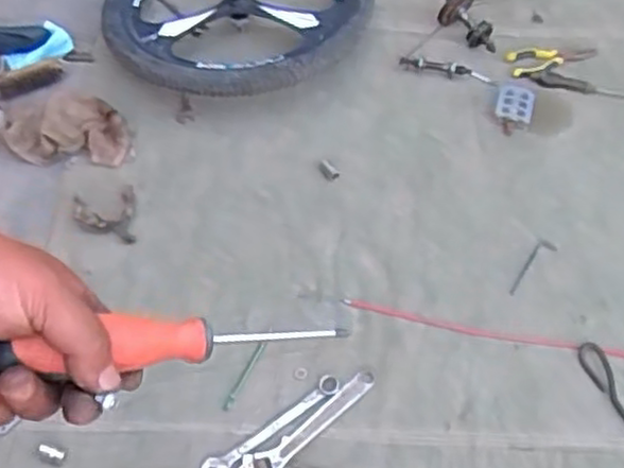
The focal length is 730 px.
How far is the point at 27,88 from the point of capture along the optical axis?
1.462m

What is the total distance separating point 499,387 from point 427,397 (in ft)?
0.374

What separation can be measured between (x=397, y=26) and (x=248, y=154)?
1.458ft

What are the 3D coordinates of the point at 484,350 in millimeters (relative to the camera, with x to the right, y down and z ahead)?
(276, 187, 1155)

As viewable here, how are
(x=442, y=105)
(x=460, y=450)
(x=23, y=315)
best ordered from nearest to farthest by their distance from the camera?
(x=23, y=315), (x=460, y=450), (x=442, y=105)

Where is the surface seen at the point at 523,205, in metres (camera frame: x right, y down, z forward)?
(0.373, -0.050, 1.288)

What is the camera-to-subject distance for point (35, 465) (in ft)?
3.617

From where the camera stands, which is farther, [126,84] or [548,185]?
[126,84]

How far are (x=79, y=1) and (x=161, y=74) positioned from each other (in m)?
0.394

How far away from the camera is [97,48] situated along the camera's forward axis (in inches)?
62.05

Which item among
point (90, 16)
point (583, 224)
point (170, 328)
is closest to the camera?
point (170, 328)

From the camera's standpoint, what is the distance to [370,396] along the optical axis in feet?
3.709

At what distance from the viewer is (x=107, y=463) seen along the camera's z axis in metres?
1.104

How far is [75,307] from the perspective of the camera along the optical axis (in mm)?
347

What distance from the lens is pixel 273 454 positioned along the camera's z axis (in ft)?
3.556

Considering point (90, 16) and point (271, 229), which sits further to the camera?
point (90, 16)

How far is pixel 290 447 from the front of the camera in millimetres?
1091

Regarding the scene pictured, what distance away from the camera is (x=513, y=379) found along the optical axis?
112.9cm

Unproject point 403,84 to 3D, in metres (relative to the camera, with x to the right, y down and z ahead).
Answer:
(0.181, -0.292, 1.457)

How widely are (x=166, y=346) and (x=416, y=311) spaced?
2.856ft

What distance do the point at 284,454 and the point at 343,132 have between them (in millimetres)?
656

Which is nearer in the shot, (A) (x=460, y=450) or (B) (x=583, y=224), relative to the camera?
(A) (x=460, y=450)

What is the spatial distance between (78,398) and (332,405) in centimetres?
80.4
